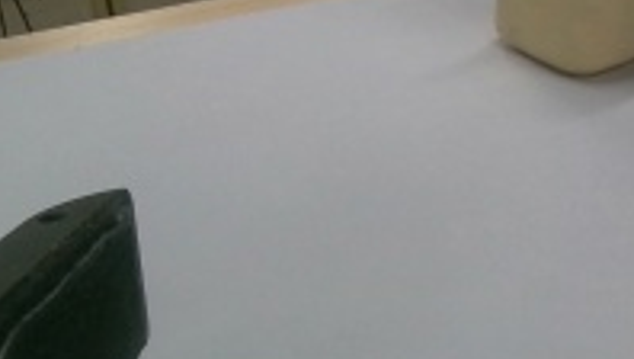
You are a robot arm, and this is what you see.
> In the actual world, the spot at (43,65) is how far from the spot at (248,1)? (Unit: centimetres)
Straight line: 18.8 centimeters.
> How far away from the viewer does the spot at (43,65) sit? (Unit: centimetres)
The spot at (43,65) sits about 40.9 centimeters away.
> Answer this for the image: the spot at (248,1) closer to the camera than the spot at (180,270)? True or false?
False
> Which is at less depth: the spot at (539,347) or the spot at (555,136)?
Going with the spot at (539,347).
